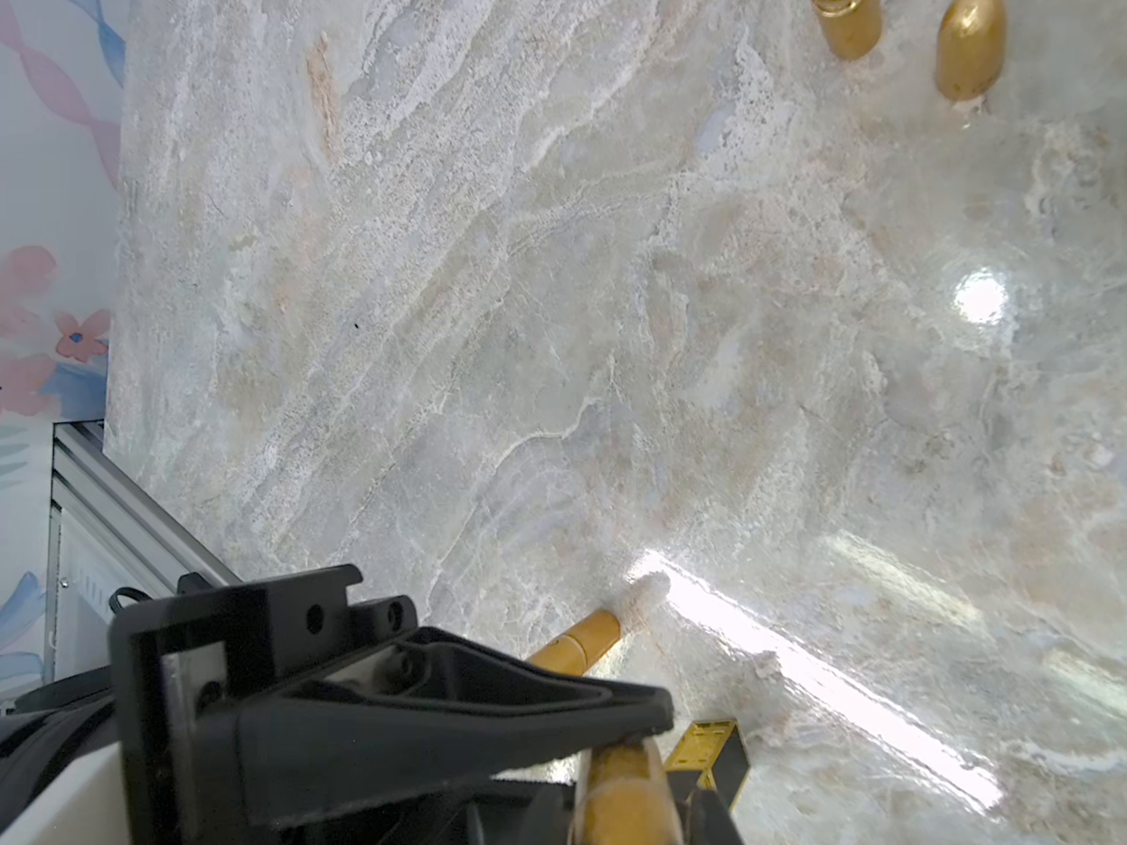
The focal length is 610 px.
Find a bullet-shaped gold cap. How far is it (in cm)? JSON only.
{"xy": [973, 26], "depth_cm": 16.8}
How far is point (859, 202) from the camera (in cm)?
22.0
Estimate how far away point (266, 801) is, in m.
0.108
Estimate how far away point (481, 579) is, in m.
0.328
